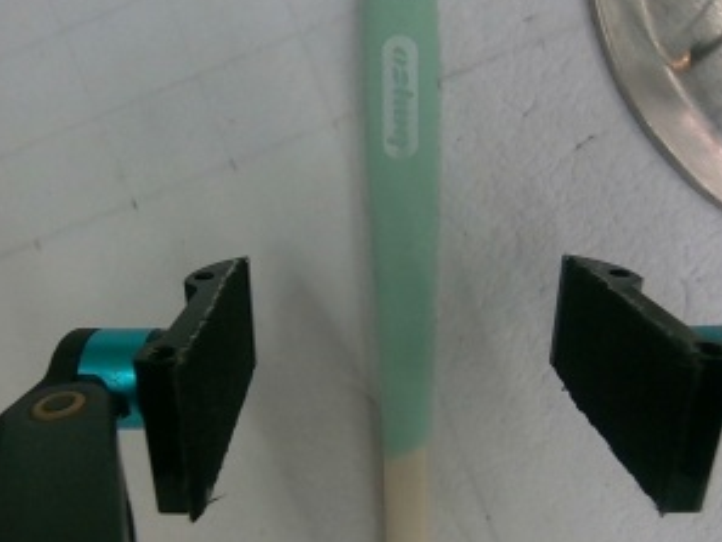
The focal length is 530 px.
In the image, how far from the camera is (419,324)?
11.8 centimetres

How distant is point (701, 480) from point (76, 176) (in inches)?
4.93

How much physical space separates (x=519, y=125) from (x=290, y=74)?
5.1cm

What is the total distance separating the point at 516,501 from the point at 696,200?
7.9 centimetres

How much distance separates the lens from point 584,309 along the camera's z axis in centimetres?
8.5

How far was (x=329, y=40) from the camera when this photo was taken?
113mm

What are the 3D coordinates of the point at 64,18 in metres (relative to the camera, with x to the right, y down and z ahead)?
(-0.064, -0.055, 0.113)

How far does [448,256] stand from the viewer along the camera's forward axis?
0.387ft

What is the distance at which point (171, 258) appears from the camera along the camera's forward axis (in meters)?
0.117

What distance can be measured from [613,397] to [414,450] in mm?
55

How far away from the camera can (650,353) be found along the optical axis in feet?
0.229

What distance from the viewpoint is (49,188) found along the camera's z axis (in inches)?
4.55

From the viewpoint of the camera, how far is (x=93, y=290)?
0.117m

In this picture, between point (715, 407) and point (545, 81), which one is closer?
point (715, 407)

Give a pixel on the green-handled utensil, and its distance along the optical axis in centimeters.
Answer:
[402,227], 11.6 centimeters

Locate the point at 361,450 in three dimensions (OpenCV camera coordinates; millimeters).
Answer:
(0, 42, 122)

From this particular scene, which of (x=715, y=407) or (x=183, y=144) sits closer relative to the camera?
(x=715, y=407)
